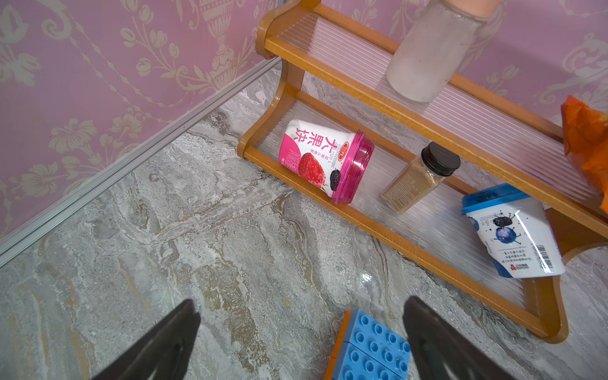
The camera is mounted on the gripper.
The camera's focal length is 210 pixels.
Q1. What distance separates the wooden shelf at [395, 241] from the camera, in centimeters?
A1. about 29.6 cm

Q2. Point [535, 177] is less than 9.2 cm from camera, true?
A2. no

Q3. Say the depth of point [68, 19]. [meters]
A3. about 0.218 m

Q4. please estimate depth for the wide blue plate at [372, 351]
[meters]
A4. about 0.209 m

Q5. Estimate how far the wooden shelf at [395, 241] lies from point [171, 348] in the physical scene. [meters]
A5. about 0.282 m

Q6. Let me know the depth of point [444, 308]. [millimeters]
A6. about 290 mm

